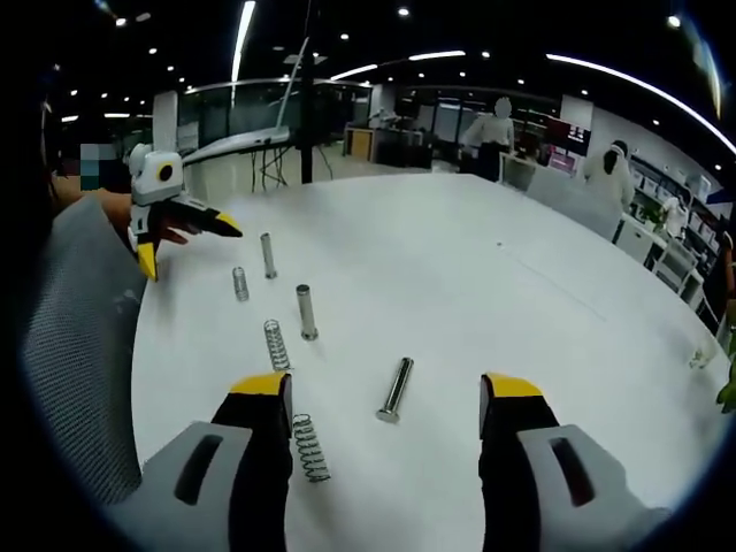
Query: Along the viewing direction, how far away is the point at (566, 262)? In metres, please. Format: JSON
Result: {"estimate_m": 0.411}
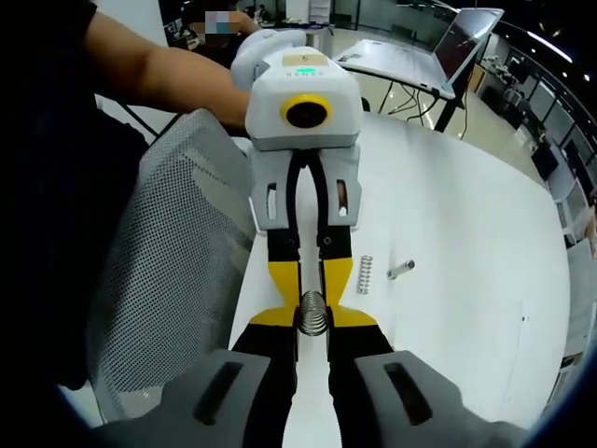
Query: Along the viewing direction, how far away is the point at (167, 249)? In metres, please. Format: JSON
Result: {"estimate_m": 0.180}
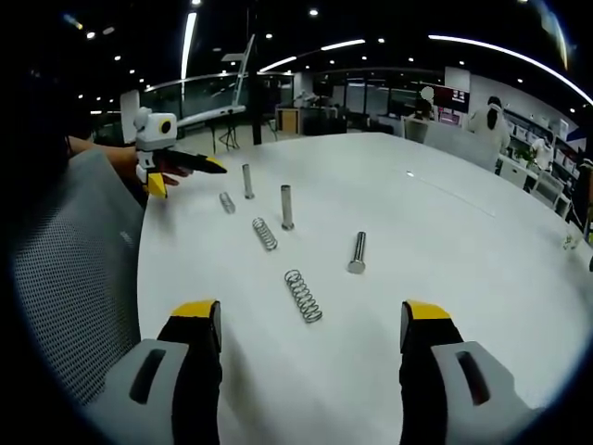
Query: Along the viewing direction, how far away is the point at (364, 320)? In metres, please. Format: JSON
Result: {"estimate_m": 0.143}
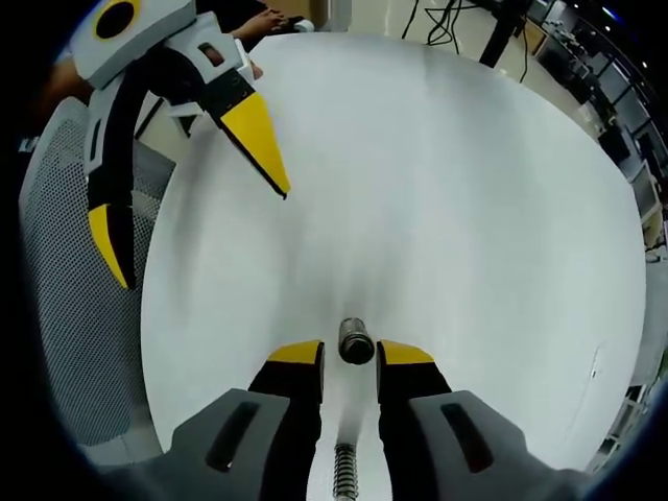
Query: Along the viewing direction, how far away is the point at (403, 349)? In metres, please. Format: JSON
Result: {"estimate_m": 0.092}
